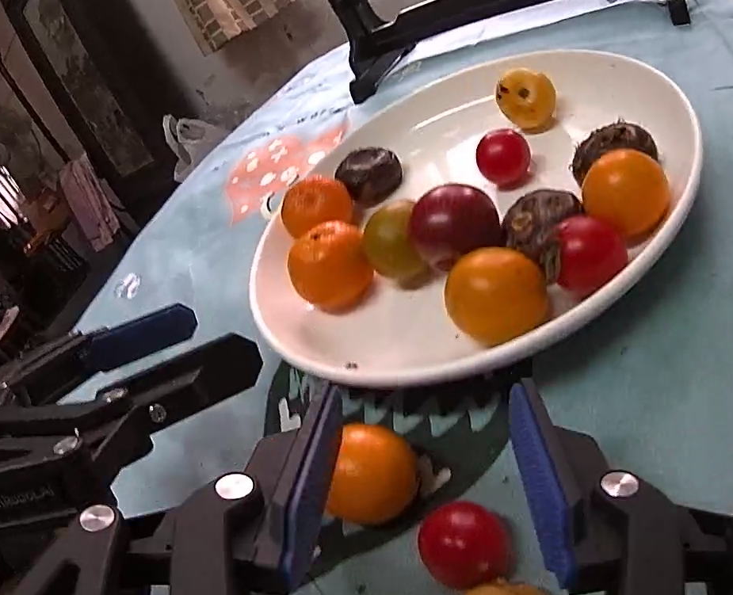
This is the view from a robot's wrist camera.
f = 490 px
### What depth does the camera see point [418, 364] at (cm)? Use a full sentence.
Measured from the camera, point [418, 364] is 20.6 cm away.

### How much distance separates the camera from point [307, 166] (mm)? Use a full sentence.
Measured from the camera, point [307, 166] is 433 mm away.

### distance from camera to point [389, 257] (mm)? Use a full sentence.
Seen from the camera, point [389, 257] lies at a depth of 229 mm.

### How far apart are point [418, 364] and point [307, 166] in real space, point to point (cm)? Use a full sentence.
As the crow flies, point [418, 364] to point [307, 166] is 28.1 cm.

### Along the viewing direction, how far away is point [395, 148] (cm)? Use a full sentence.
The estimated depth of point [395, 148] from the camera is 34.1 cm.

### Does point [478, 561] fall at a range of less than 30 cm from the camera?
Yes

